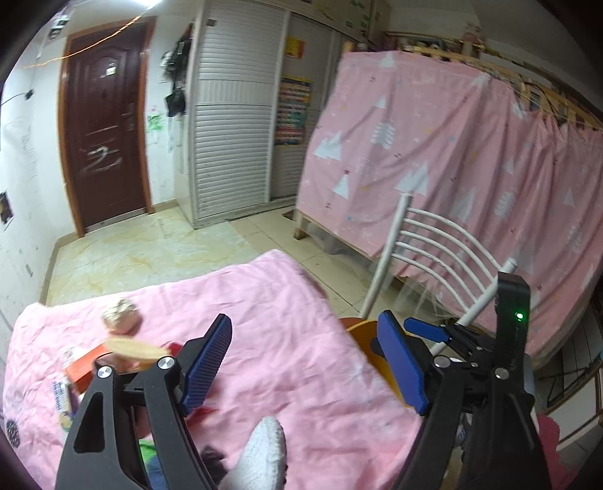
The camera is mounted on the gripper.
Input: Is the camera more than 30 inches away from point x=230, y=144? Reply YES or NO.
Output: YES.
Input: Is point x=469, y=213 less than 20 inches away from where the picture was taken? Reply YES or NO.
Output: NO.
Input: Distance of point x=388, y=100 relative to point x=110, y=309 in inches? A rough figure will do. Just the number.
Output: 60
Input: Tell me the distance from the camera to point x=127, y=170. Answer in inches. A rough figure will do. Just the number.
Output: 64
